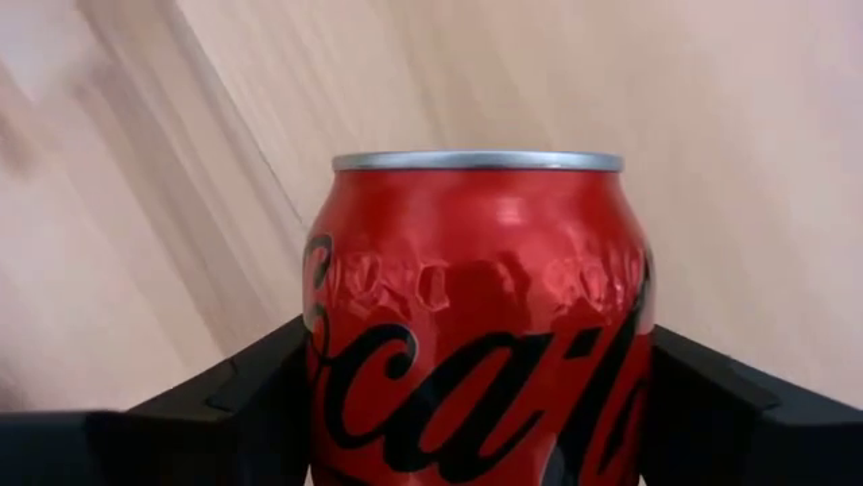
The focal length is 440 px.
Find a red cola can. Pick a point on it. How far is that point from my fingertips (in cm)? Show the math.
Where the fingertips would meet: pixel (470, 319), depth: about 10.9 cm
Red cola can: pixel (478, 296), depth: about 6.4 cm
Ahead = object depth - fingertip depth = 6.4 - 10.9 = -4.5 cm
Right of the fingertips: about -0.3 cm
Down from the fingertips: about -1.1 cm
Straight-line distance = sqrt(ahead^2 + right^2 + down^2) = sqrt((-4.5)^2 + (-0.3)^2 + (-1.1)^2) = 4.6 cm
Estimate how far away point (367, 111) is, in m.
0.144
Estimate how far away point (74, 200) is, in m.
0.194
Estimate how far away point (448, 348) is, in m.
0.064
